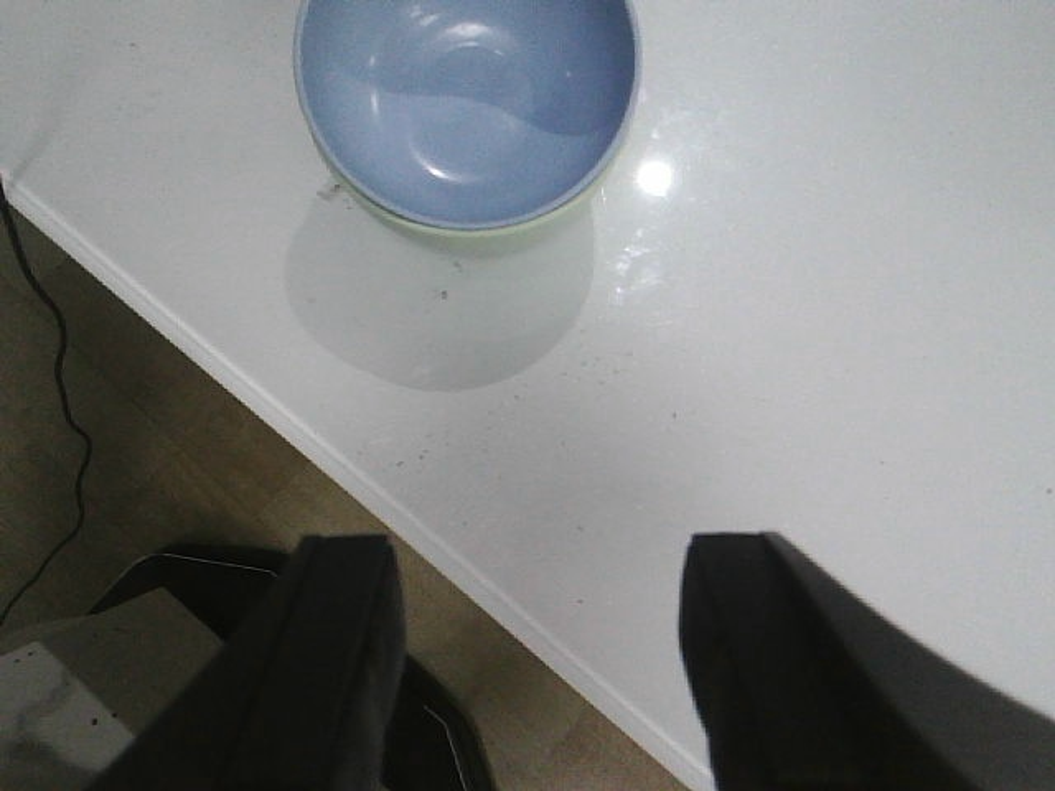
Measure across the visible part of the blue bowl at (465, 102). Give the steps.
Actual size ≈ 12.7 cm
Edge pixels: (305, 117), (627, 117)
Size in pixels = 627 - 305 = 322 px
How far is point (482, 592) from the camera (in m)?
0.33
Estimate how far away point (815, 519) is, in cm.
34.1
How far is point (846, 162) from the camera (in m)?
0.39
